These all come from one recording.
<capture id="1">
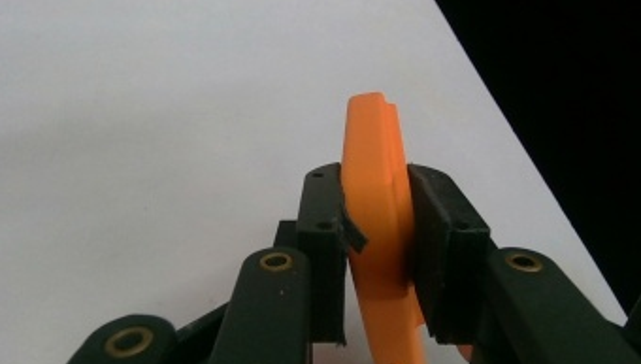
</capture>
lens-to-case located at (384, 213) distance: 9cm
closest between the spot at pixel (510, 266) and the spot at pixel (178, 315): The spot at pixel (510, 266)
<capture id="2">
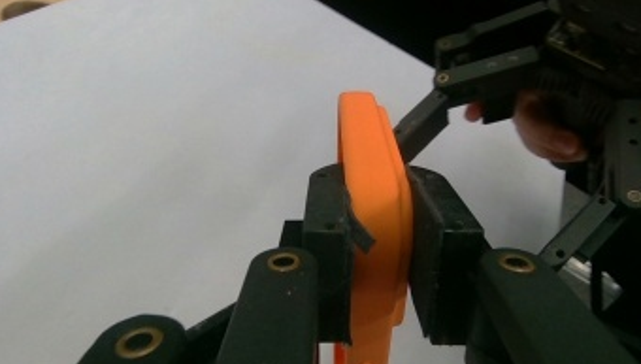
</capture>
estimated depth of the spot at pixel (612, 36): 18cm
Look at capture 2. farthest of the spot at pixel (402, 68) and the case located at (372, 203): The spot at pixel (402, 68)
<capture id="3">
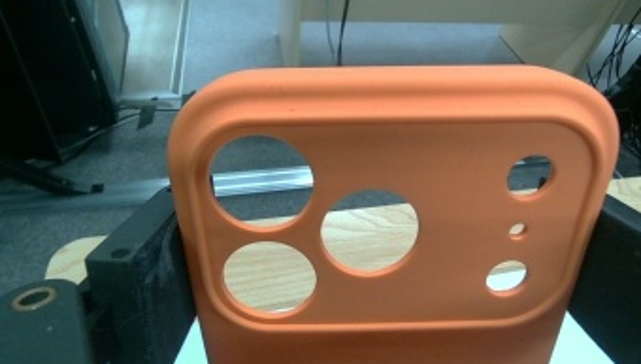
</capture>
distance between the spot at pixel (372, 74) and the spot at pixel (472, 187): 2cm
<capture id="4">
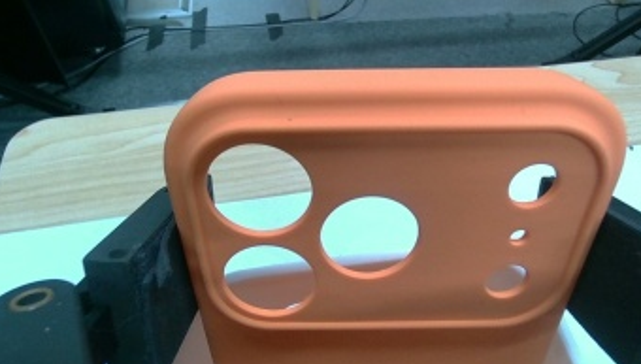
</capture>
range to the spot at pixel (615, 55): 133cm
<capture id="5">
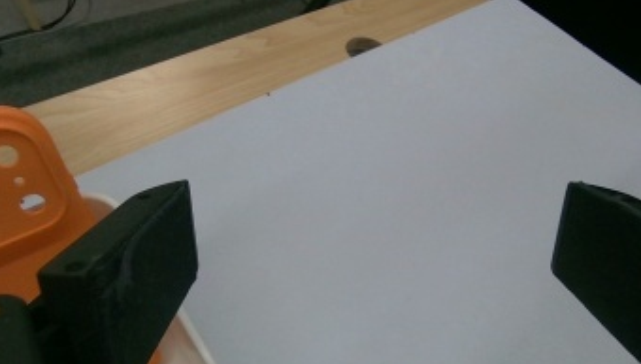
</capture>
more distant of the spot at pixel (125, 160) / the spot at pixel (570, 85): The spot at pixel (570, 85)
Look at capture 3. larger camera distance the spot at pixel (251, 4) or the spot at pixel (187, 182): The spot at pixel (251, 4)
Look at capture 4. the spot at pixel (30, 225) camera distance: 24cm
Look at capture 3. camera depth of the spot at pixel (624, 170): 139cm
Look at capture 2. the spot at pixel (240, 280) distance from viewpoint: 26cm
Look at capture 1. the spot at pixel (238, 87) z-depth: 26cm
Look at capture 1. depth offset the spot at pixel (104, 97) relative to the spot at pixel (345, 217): 12cm
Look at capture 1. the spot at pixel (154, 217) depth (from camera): 20cm
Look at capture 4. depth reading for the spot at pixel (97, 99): 121cm
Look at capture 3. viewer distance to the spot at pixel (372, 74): 6cm
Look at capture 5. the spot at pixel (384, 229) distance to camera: 31cm
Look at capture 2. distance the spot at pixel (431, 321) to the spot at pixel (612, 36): 17cm
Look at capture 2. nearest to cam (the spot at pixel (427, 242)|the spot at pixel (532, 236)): The spot at pixel (427, 242)
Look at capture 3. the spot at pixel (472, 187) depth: 6cm
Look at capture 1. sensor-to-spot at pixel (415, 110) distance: 37cm
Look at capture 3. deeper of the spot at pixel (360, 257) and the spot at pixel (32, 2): The spot at pixel (32, 2)
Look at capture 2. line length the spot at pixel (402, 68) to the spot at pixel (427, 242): 43cm
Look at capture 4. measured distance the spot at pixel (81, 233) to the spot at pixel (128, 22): 139cm
